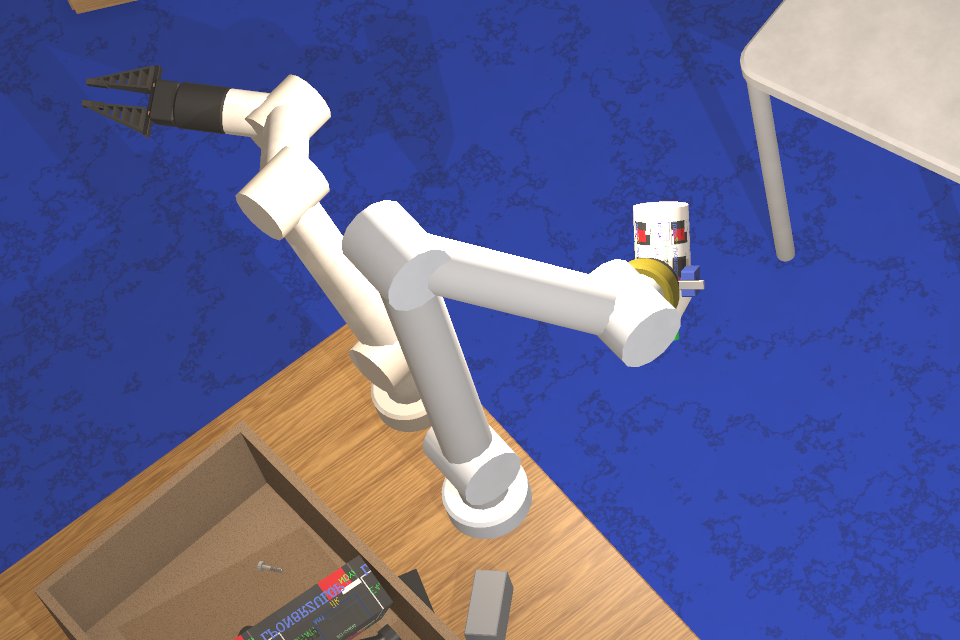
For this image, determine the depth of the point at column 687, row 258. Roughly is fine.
9 ft
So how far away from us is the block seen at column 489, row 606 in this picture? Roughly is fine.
9 ft
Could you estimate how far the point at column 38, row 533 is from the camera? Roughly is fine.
13 ft
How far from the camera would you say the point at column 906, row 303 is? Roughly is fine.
13 ft
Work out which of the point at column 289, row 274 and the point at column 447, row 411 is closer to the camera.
The point at column 447, row 411
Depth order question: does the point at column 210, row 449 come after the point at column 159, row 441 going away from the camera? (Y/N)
N
